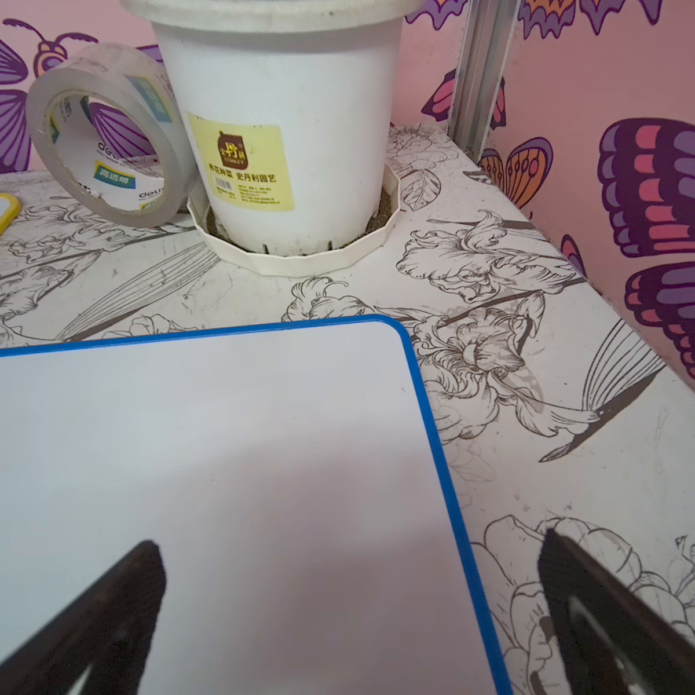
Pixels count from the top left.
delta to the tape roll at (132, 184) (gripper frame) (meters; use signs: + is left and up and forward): [0.18, 0.05, 0.27]
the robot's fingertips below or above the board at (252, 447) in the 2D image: below
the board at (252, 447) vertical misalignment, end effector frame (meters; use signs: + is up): -0.04
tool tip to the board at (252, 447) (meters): 0.11
